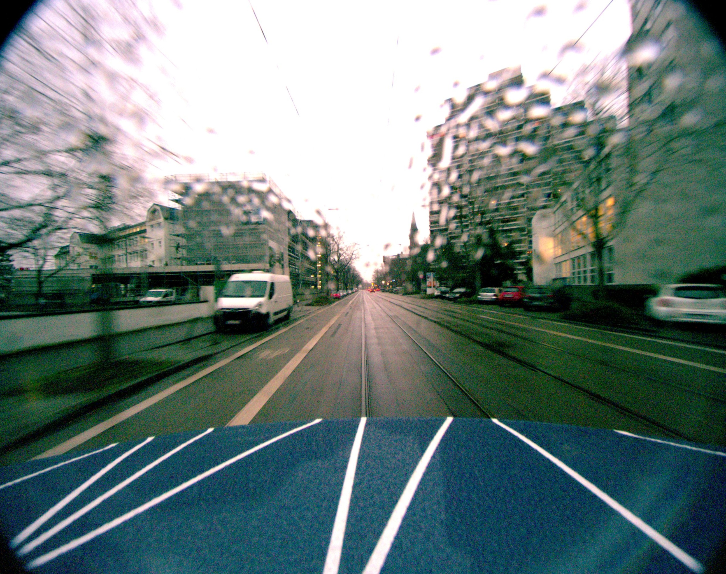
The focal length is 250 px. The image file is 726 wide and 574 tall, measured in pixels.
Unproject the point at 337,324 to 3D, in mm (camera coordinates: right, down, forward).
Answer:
(-1273, 1632, 12078)

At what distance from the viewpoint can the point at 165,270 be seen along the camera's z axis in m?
40.1

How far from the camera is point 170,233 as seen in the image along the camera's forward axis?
53043 millimetres

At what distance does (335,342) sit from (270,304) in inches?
169

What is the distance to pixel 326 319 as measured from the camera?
14.0 metres

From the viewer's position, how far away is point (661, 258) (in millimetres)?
17135

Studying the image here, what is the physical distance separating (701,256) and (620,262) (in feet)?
12.7

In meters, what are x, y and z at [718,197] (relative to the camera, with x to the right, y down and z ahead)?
(22.18, -5.78, 15.98)

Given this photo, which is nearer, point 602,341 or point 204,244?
point 602,341

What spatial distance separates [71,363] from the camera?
20.1 ft

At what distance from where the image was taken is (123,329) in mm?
9431

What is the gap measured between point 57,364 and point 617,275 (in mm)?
28280

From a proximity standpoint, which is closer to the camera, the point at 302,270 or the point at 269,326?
the point at 269,326

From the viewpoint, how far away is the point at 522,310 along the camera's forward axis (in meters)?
16.4

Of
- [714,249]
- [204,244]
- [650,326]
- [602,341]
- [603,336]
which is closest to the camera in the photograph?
[602,341]

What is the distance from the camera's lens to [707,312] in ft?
25.6

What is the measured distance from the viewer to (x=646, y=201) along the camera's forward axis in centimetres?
1739

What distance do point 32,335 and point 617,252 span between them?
29.5 metres

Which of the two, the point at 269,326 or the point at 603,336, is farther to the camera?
the point at 269,326

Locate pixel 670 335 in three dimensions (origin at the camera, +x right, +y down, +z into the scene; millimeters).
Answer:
(9572, 1423, 7963)

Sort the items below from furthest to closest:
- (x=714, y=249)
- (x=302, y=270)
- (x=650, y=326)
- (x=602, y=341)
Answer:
(x=302, y=270) > (x=714, y=249) > (x=650, y=326) > (x=602, y=341)

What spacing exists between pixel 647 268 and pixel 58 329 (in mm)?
30144

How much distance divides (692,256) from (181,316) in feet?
101
